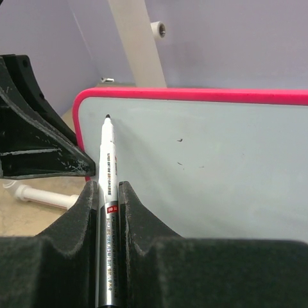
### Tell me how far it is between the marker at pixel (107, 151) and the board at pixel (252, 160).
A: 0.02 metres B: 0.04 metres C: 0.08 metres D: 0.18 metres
C: 0.08 metres

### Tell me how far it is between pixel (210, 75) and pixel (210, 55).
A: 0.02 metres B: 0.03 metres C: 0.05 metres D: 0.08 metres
C: 0.05 metres

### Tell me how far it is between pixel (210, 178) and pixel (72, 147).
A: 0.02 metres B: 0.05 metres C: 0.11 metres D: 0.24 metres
C: 0.11 metres

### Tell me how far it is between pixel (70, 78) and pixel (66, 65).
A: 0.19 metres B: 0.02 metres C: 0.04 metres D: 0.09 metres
C: 0.04 metres

